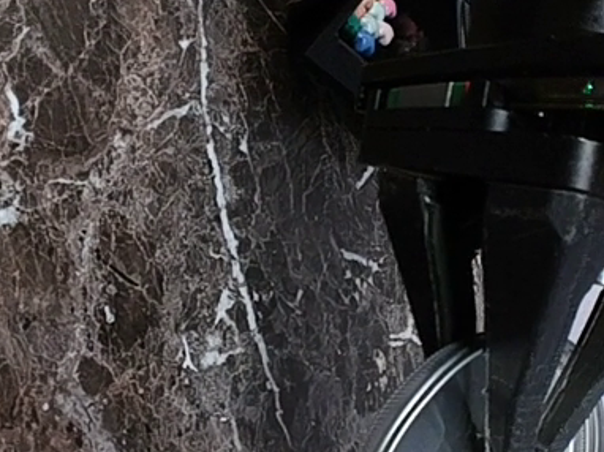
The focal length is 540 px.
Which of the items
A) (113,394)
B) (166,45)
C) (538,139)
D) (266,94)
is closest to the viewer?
(538,139)

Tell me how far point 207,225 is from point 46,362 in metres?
0.114

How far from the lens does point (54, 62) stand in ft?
0.793

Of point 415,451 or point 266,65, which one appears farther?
point 266,65

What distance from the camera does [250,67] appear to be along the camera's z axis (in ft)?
1.112

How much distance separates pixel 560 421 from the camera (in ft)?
0.370

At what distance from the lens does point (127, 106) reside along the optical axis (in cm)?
26.8

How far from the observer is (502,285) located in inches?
3.67

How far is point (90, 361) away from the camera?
0.222m

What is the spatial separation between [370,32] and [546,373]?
38.3cm

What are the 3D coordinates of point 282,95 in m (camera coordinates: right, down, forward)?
(-0.014, -0.087, 0.355)

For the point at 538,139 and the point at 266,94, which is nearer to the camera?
the point at 538,139

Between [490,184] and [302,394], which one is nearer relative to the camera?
[490,184]

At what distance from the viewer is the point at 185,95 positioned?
0.975 ft

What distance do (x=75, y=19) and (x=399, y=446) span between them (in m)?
0.258

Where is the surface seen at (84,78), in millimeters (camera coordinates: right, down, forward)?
(-110, -75, 253)

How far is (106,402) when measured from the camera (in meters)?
0.221

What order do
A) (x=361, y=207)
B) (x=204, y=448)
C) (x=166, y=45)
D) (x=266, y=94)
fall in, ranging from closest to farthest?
(x=204, y=448), (x=166, y=45), (x=266, y=94), (x=361, y=207)

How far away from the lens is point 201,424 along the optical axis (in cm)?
25.1

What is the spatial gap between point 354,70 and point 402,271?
25.4 centimetres

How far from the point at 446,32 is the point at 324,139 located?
0.153m

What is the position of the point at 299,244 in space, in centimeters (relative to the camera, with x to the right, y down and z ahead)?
(-0.1, 1.1, 33.1)

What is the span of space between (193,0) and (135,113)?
9.5 centimetres
